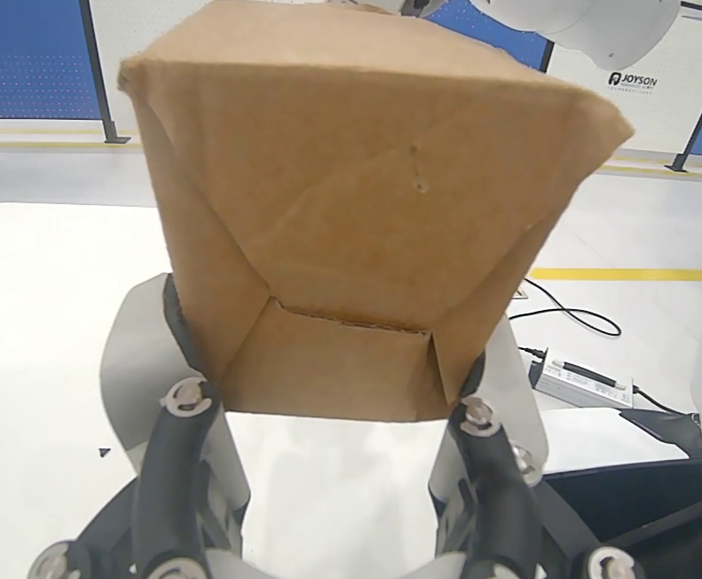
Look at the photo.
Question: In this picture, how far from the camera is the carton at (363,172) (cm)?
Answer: 7 cm

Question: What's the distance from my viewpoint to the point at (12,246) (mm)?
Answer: 488 mm

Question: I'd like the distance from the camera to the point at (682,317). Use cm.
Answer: 165 cm

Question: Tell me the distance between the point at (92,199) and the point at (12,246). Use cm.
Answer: 185 cm

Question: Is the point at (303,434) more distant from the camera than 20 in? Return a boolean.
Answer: false

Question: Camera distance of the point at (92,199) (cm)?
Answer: 206 cm

